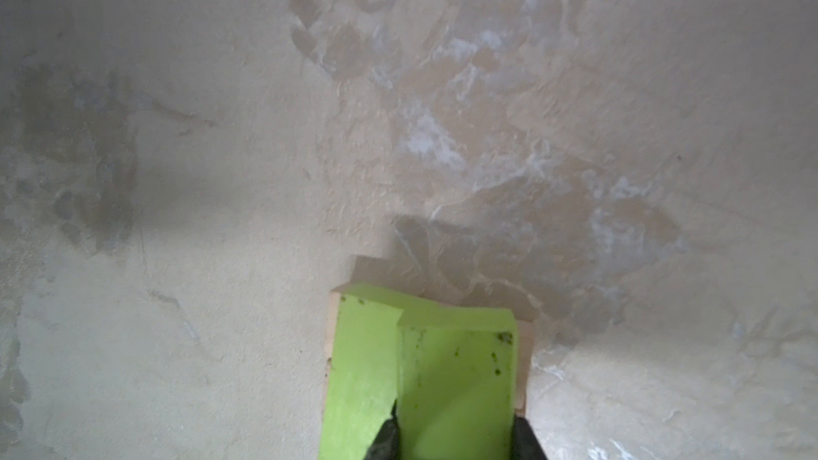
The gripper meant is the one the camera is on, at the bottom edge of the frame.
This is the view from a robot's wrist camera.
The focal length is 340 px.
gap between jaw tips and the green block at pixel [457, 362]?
Roughly 1.0 in.
